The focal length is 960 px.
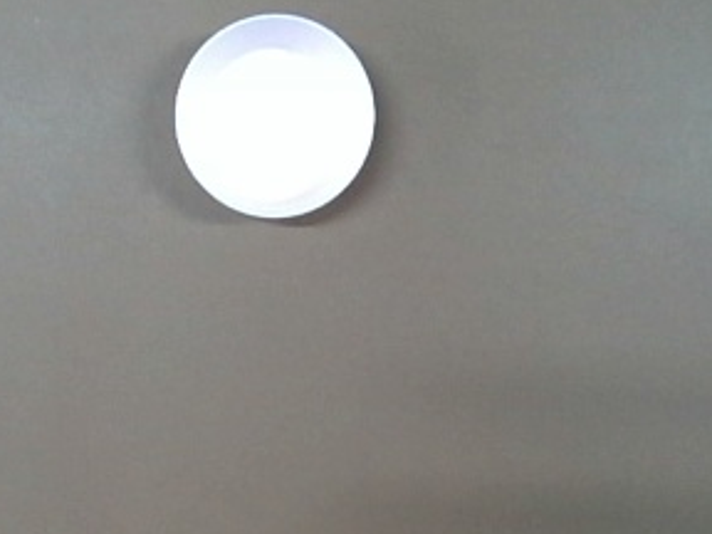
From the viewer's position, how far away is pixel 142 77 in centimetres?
62.5

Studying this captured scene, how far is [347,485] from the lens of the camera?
640 mm

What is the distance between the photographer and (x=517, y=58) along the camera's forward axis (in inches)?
25.43

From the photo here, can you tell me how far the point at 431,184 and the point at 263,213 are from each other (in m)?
0.114

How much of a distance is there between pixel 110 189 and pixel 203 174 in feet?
0.223

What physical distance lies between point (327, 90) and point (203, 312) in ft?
0.532

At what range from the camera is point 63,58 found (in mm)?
619

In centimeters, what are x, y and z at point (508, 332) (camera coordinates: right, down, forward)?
(9.9, 4.5, 64.9)

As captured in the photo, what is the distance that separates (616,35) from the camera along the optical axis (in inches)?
25.62

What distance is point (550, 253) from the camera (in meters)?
0.650

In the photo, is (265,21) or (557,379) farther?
(557,379)

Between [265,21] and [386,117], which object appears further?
[386,117]

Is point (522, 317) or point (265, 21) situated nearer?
point (265, 21)

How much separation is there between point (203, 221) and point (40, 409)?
167mm

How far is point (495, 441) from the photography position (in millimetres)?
649

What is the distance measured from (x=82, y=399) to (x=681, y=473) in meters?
0.407

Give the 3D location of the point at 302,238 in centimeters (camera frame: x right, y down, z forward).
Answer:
(-3.6, -1.8, 63.6)

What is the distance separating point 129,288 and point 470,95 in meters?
0.254

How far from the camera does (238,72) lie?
614 mm

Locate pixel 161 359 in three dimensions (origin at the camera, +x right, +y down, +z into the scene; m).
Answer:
(-0.129, 0.062, 0.628)

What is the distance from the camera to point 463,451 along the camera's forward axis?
25.46 inches
